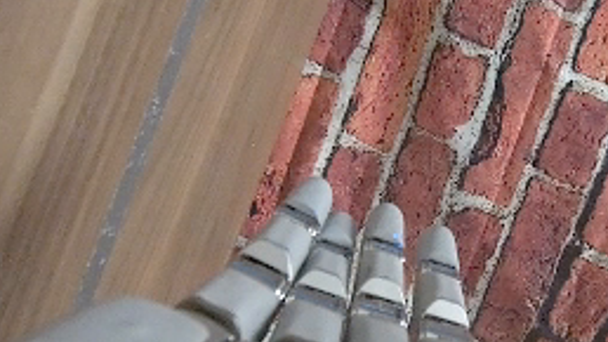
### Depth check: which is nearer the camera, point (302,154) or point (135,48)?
Point (135,48)

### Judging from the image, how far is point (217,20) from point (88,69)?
0.114 meters

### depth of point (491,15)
0.531 meters

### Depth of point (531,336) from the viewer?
0.521 meters

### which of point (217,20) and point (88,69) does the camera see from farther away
Point (217,20)

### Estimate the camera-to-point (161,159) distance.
0.337 meters

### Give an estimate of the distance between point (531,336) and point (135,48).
0.457 meters

